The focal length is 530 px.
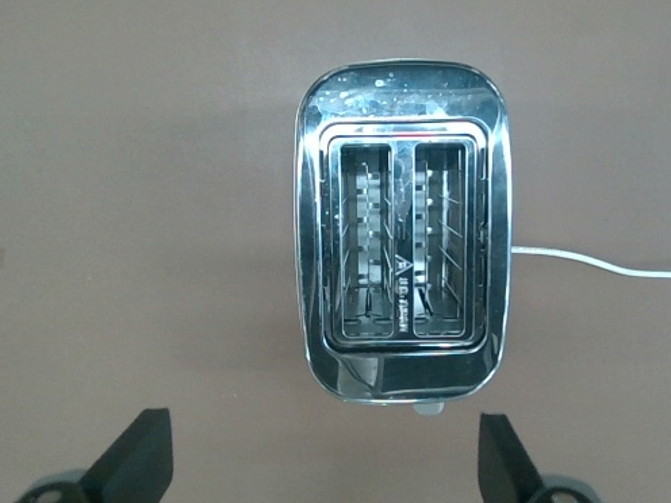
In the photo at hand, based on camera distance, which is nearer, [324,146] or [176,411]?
[324,146]

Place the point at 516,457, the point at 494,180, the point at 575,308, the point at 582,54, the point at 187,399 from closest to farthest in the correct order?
the point at 516,457 < the point at 494,180 < the point at 582,54 < the point at 575,308 < the point at 187,399

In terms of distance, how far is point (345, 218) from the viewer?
1.276 ft

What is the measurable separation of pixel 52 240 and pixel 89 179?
0.258 ft

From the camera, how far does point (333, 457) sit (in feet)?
1.95

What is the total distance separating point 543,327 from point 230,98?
0.41m

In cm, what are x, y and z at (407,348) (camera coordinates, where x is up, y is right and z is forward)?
(-7.1, 5.4, 38.6)

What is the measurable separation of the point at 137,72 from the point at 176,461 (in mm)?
427

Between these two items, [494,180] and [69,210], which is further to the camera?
[69,210]

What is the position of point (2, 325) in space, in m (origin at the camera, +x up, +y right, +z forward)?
(-0.080, -0.363, 0.591)

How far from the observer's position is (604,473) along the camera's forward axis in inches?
22.85

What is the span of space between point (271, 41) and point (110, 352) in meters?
0.38

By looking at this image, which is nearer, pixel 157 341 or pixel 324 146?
pixel 324 146

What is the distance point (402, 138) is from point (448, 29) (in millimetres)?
228

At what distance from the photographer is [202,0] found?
529mm

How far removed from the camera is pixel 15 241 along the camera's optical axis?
1.893 ft

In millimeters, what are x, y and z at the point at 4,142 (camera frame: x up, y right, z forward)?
(115, -347, 562)

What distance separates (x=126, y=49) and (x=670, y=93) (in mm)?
564

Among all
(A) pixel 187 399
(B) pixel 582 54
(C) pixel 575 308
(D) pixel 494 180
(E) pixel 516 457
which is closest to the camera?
(E) pixel 516 457

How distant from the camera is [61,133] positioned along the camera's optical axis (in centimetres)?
55.7

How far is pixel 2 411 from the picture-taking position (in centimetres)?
60.6

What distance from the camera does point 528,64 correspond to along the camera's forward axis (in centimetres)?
51.9

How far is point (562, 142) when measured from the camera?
52.9 cm
